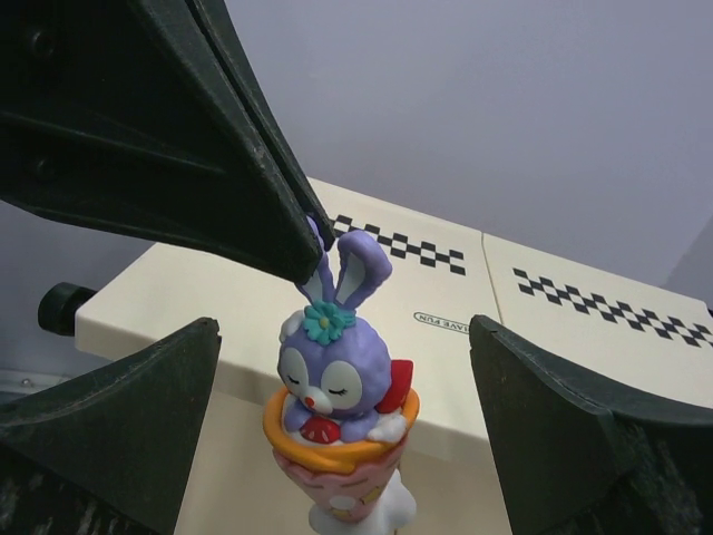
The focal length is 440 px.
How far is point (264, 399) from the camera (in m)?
0.210
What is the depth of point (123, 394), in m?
0.089
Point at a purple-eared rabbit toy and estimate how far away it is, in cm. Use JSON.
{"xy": [335, 368], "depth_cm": 12.6}
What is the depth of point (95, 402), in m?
0.080
